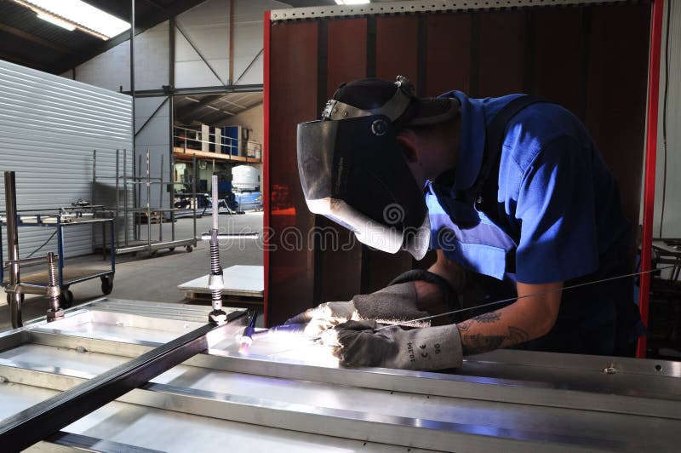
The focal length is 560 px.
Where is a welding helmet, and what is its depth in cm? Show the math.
Position in the image: (369, 163)
Opposite edges: (364, 79), (374, 248)
Size in the image = √((374 - 364)² + (248 - 79)²) = 169 px
True size ≈ 32.9 cm
Distance from the camera = focal length × true size / size in the image = 560 × 32.9 / 169 = 109.0 cm
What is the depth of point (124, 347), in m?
1.220
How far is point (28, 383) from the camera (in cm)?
111.3
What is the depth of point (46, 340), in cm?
130.9
